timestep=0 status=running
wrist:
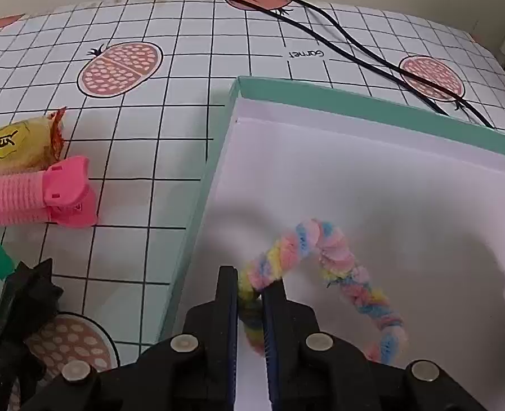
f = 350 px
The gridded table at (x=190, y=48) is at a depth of 25.5 centimetres.
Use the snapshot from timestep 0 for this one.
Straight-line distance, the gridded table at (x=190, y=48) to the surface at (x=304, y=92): 11.7 centimetres.
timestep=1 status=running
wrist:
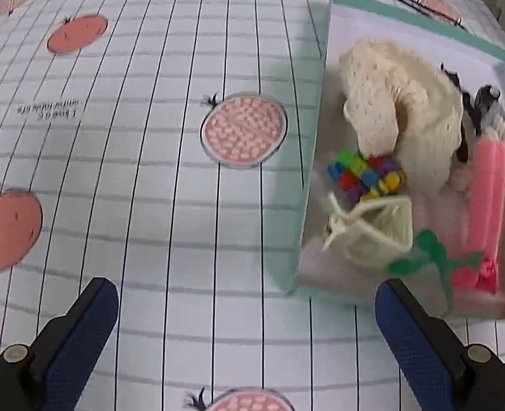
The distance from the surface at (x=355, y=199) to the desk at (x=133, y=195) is 15.2 centimetres.
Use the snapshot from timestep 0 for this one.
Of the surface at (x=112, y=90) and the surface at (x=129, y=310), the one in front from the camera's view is the surface at (x=129, y=310).
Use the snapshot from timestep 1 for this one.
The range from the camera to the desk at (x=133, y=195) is 23.4 centimetres.
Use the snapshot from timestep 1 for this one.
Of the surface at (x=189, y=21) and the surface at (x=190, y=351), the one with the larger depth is the surface at (x=189, y=21).
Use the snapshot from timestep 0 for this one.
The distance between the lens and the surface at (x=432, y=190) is 19.3 centimetres.
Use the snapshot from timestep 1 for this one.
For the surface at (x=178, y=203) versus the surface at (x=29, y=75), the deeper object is the surface at (x=29, y=75).
